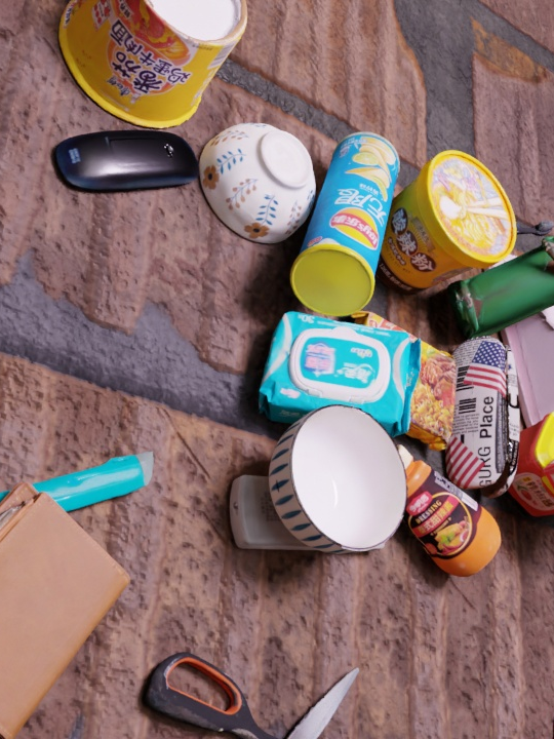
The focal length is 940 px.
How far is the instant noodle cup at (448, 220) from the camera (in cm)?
93.8
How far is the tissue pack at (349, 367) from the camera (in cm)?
80.6
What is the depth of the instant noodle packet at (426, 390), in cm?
89.2
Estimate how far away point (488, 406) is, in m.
0.894
